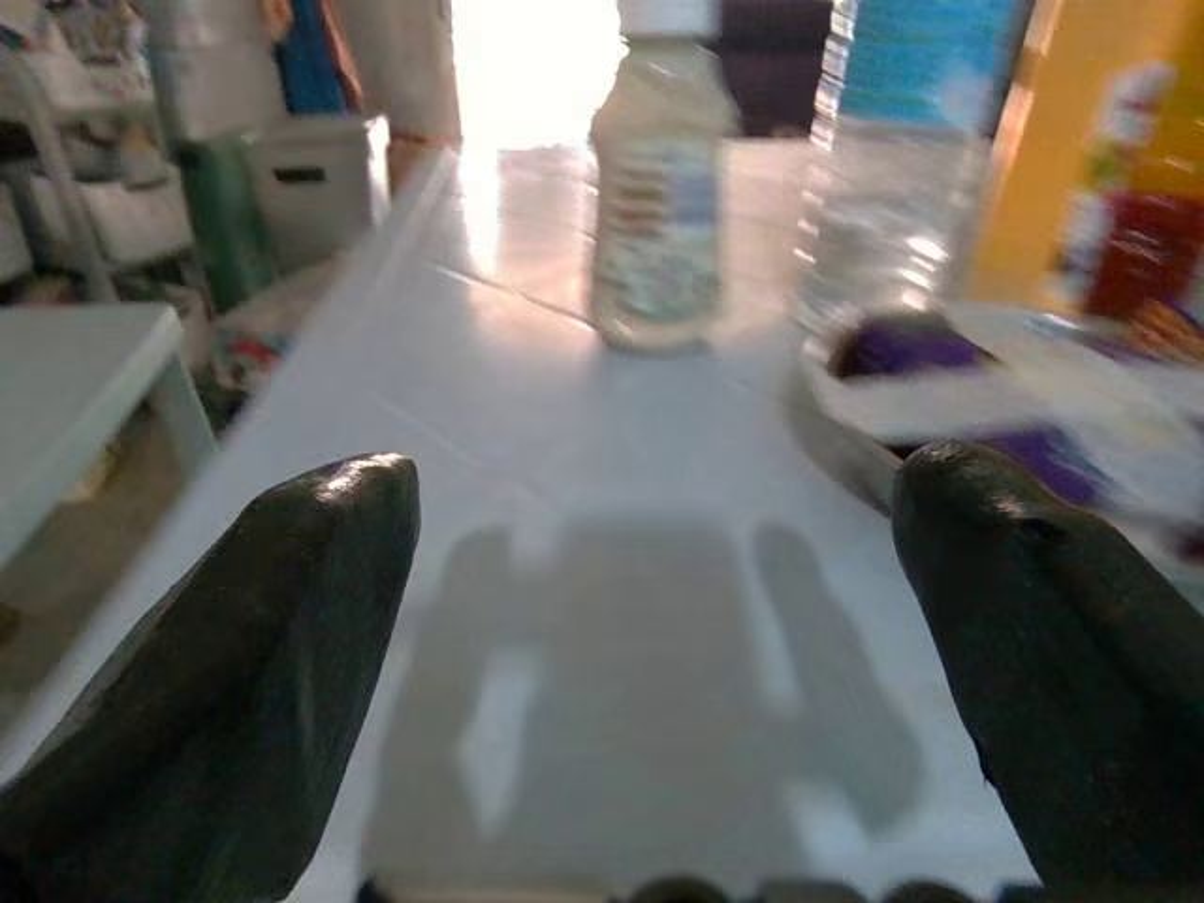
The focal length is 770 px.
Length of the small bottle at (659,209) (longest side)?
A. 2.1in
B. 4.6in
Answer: B.
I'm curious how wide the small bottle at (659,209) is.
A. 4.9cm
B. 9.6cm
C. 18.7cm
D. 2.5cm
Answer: A.
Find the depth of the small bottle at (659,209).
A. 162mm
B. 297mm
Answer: B.
